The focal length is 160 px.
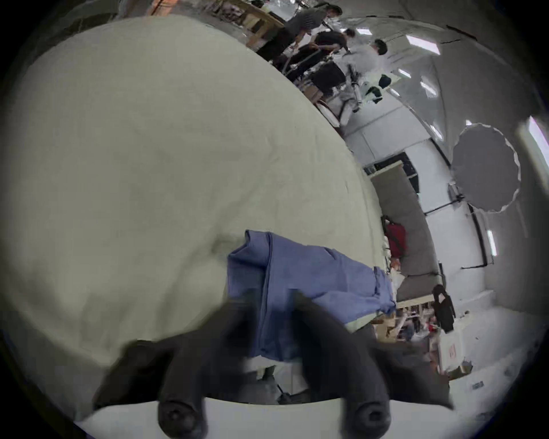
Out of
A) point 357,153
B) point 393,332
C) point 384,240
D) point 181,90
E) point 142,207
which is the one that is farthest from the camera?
point 357,153

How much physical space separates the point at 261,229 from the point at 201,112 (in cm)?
18.8

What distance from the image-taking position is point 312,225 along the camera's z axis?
0.900ft

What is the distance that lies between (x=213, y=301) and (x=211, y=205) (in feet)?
0.30

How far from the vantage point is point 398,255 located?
87.0 cm

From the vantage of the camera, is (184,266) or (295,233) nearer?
(184,266)

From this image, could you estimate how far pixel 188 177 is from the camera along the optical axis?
146mm

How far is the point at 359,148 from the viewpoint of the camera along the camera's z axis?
2765 millimetres

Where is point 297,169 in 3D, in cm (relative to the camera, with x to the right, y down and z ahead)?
(4.5, -10.1, 30.9)

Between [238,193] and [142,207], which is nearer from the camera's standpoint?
[142,207]

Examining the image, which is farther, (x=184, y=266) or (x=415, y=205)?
(x=415, y=205)

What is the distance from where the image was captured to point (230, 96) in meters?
0.25

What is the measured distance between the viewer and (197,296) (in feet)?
0.38

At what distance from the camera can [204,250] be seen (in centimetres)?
13.4

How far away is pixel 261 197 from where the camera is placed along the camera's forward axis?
211mm

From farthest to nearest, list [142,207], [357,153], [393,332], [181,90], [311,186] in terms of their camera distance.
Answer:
1. [357,153]
2. [393,332]
3. [311,186]
4. [181,90]
5. [142,207]

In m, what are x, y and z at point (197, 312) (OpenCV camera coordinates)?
(-0.063, 0.075, 0.109)

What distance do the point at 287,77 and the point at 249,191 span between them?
281.1 centimetres

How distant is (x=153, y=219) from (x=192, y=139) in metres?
0.11

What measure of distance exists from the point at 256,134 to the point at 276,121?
4.49 inches

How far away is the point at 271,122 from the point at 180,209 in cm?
28.3

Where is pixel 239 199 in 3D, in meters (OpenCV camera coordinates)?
(-0.041, -0.024, 0.183)

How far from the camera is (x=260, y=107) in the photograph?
12.04 inches
